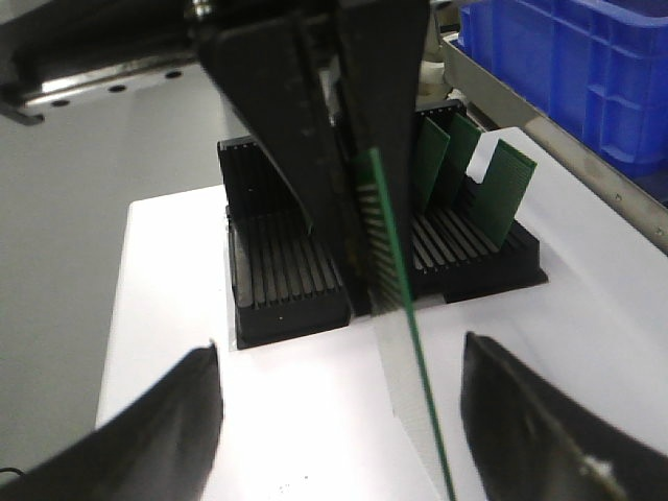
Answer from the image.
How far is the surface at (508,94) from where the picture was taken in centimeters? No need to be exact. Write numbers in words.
sixty-seven centimetres
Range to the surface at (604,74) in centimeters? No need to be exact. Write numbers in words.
forty-eight centimetres
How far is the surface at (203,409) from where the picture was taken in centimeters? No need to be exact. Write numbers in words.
ten centimetres
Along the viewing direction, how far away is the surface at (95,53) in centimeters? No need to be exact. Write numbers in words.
thirteen centimetres
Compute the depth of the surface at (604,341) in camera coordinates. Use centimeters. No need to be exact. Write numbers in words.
thirty-nine centimetres
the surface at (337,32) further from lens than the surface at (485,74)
no
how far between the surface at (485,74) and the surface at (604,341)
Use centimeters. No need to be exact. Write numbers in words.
forty-four centimetres
